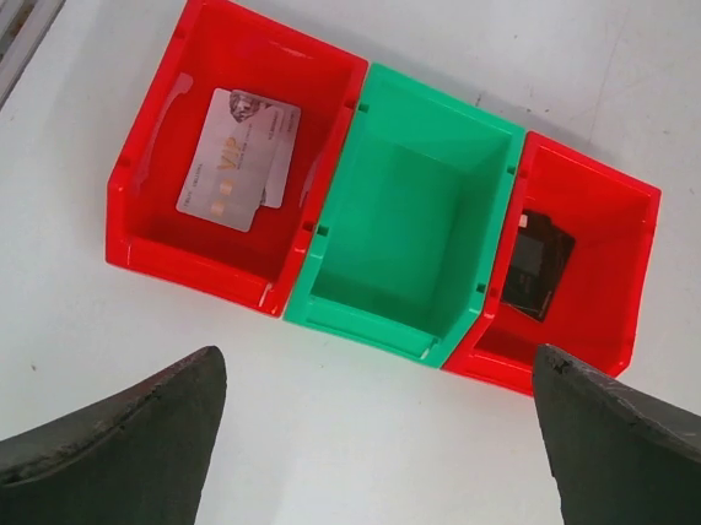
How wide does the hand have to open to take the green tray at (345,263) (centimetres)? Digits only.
11.9

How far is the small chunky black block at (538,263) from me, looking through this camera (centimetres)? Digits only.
45.1

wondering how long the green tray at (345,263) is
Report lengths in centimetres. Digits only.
18.9

